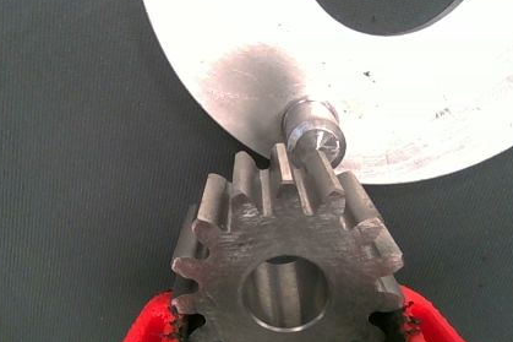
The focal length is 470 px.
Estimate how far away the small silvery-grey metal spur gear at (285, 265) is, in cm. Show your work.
Physical size ≈ 3.5 cm
Edges: (202, 314), (378, 213)
Size in the image = sqrt((378 - 202)^2 + (314 - 213)^2) = 203 px
Depth = focal length * physical size / size in the image = 470 * 3.5 / 203 = 8.1 cm
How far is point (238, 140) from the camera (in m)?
0.15
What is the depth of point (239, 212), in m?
0.08
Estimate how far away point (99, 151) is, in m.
0.15
